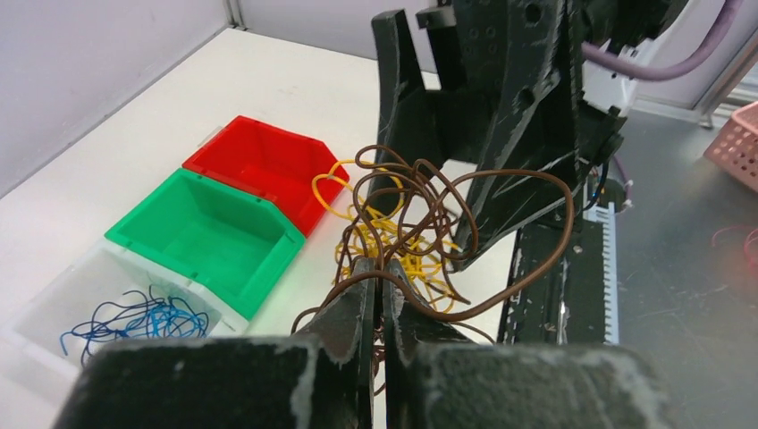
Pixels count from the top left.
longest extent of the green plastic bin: 0.18 metres
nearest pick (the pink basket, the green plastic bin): the green plastic bin
